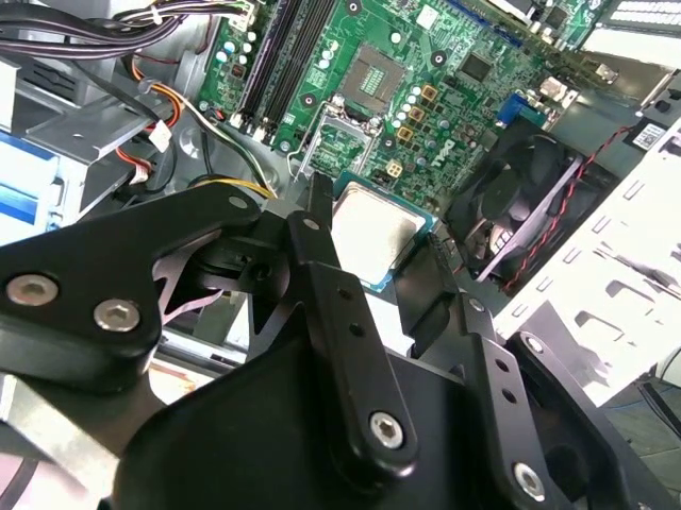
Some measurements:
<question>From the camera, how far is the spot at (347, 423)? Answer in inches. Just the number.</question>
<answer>2.4</answer>
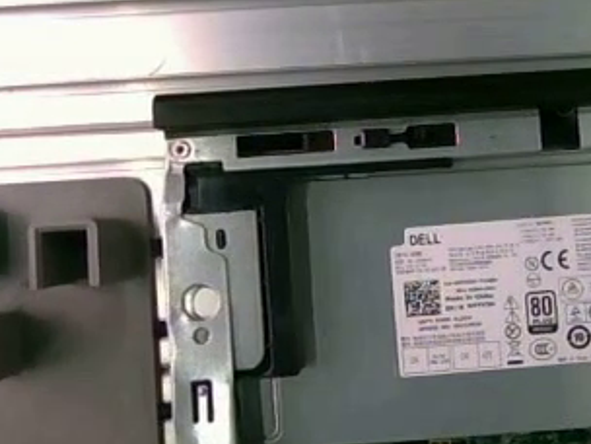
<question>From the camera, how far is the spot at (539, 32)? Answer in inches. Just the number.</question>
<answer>14.5</answer>
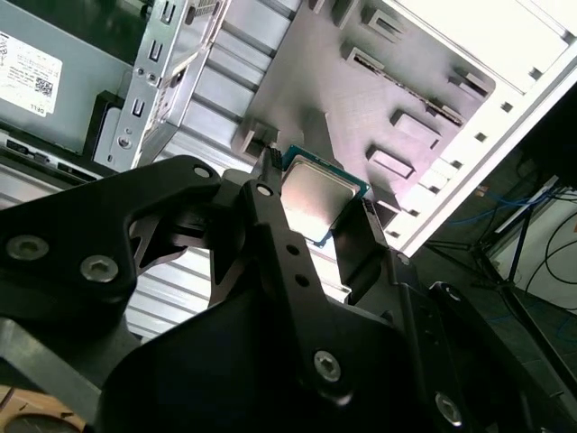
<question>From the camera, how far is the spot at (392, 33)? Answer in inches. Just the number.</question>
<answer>13.1</answer>
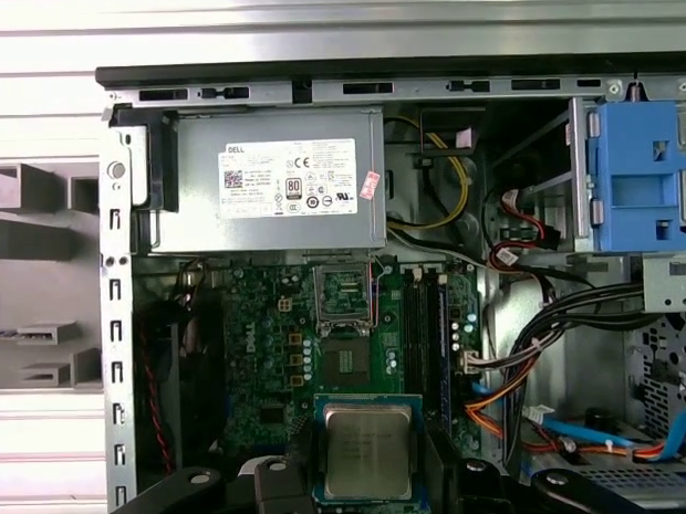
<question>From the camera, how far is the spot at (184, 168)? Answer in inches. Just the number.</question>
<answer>9.7</answer>
